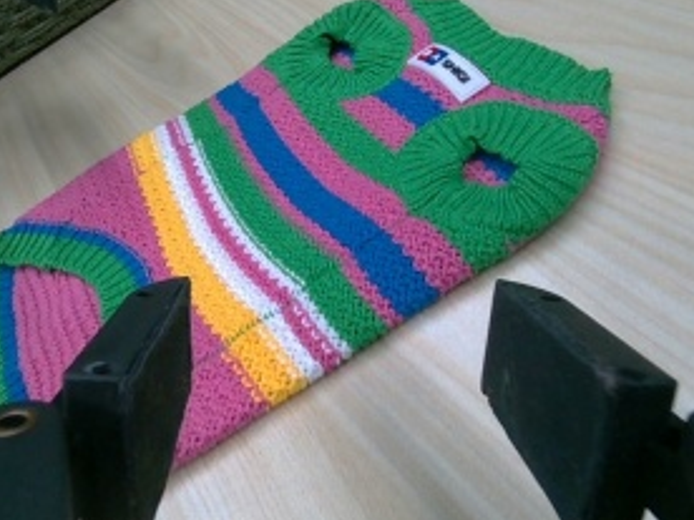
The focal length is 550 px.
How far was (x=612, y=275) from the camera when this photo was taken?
0.571ft

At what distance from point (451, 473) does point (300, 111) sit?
0.16m

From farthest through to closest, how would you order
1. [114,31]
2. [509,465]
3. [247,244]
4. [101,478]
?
[114,31] → [247,244] → [509,465] → [101,478]

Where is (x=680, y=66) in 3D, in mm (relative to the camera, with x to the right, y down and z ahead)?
(120, -71, 215)

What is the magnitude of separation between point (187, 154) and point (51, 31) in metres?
0.21

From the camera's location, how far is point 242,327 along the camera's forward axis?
0.605 ft

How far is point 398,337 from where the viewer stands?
0.18 metres

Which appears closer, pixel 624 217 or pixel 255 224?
pixel 624 217

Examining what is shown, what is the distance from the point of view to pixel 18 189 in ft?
0.93

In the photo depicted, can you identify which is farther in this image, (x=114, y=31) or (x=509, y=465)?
(x=114, y=31)

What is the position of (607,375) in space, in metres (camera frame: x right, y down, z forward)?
(0.032, 0.015, 0.072)

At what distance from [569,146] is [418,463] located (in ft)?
0.38

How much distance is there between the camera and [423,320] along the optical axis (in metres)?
0.18

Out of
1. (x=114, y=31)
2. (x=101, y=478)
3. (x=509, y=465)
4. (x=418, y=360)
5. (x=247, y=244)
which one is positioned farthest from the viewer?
(x=114, y=31)

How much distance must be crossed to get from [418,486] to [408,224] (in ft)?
0.27

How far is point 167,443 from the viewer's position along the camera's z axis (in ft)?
0.26

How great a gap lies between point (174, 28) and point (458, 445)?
0.30 meters

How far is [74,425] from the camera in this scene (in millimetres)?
64

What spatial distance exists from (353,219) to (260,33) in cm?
16.5

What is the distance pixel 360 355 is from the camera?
0.18 metres

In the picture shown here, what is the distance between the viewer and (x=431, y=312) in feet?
0.59

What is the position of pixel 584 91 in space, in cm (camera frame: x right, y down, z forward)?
(8.3, -6.0, 20.6)

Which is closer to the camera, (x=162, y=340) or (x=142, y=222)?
(x=162, y=340)
